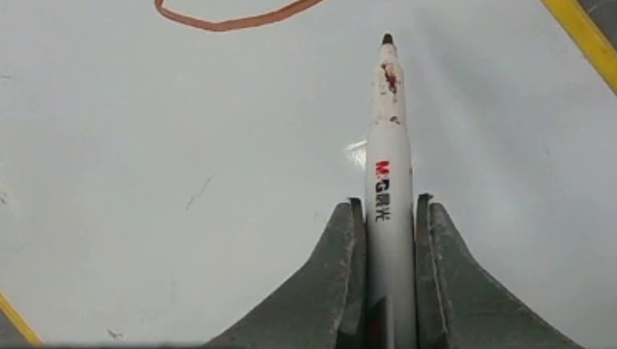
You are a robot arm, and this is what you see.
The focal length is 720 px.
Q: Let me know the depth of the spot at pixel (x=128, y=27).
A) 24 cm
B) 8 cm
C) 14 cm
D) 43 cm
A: A
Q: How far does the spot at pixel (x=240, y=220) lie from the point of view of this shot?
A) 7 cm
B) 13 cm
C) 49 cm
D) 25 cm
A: D
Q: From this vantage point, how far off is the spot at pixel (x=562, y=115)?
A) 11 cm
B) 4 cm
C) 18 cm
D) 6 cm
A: C
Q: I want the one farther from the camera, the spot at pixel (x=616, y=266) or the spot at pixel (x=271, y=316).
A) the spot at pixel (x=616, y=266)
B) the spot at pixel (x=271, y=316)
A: A
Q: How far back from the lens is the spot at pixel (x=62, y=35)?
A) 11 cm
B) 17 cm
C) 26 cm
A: C
